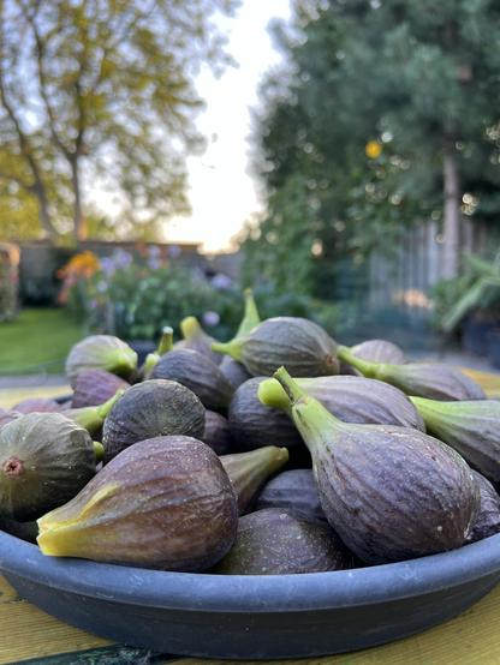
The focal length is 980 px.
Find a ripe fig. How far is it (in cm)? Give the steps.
Pixel: (385, 483)
Opposite edges: (274, 375), (464, 540)
Apparent size = √((464 - 274)² + (540 - 375)²) = 252 px
Actual size ≈ 9.0 cm
Distance = focal length · actual size / apparent size = 980 · 9.0 / 252 = 35.0 cm
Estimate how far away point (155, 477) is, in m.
0.348
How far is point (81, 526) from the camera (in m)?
0.345
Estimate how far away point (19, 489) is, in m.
0.358
